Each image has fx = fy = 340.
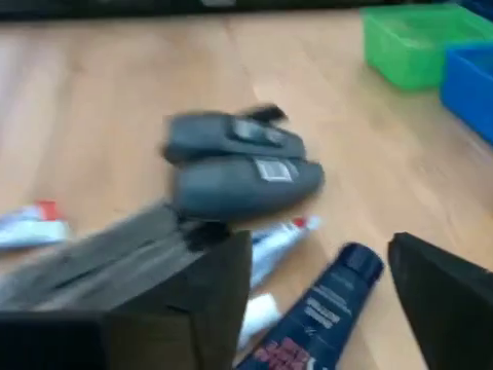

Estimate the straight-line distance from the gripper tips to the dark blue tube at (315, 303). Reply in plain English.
Distance from the fingertips to the dark blue tube at (315, 303): 8.7 cm.

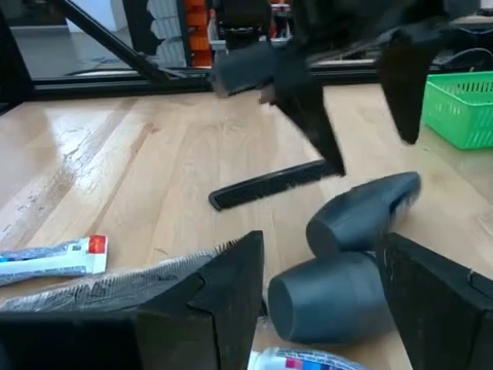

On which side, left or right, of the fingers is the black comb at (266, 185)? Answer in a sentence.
Horizontally, the black comb at (266, 185) is offset from the gripper to the left.

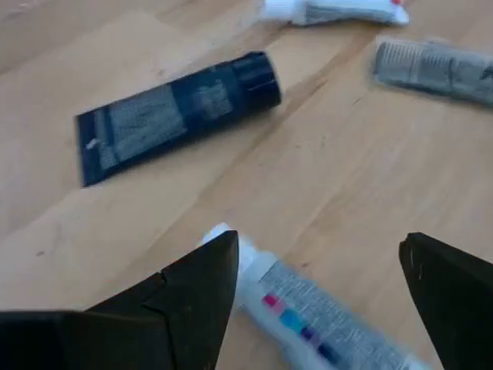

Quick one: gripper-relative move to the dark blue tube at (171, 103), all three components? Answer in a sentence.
For the jaws to reach the dark blue tube at (171, 103), they need to travel 6.7 cm to the left, 3.6 cm up and 7.8 cm forward.

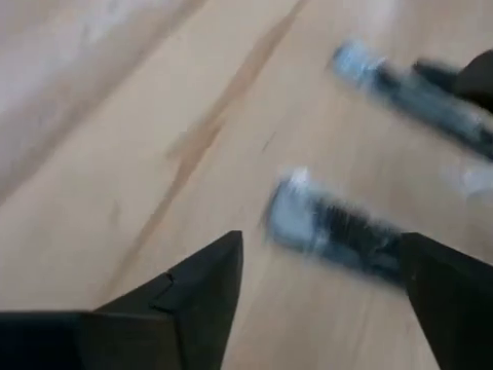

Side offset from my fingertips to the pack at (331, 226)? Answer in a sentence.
Taken left-right from the claw, the pack at (331, 226) is located 1.1 cm to the right.

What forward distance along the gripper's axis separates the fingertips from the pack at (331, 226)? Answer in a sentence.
The approach-axis offset between the TCP and the pack at (331, 226) is 4.4 cm.

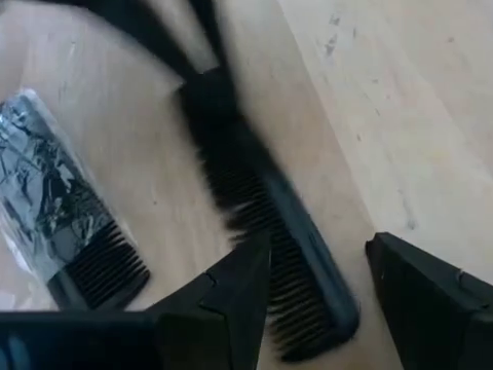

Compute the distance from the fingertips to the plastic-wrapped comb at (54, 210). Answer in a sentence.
The gap from the gripper tips to the plastic-wrapped comb at (54, 210) is around 8.9 cm.

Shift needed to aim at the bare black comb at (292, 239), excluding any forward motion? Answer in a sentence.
The lateral and vertical move bringing the gripper in line with the bare black comb at (292, 239) is 0.8 cm to the left and 0.5 cm up.

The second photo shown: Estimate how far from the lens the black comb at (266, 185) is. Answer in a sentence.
The camera is separated from the black comb at (266, 185) by 31.1 cm.

